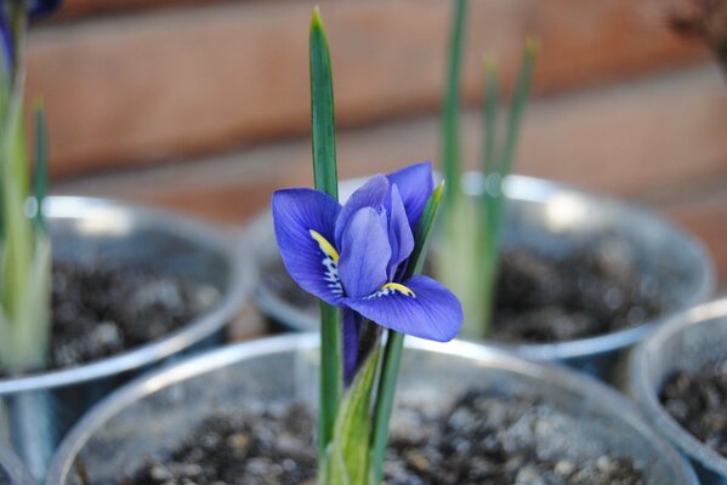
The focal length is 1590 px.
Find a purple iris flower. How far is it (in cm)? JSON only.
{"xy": [367, 257], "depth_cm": 31.0}
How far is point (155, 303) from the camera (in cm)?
48.0
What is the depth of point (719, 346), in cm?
44.0
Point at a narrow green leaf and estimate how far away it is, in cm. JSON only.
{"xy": [328, 187], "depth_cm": 32.3}
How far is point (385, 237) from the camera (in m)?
0.311
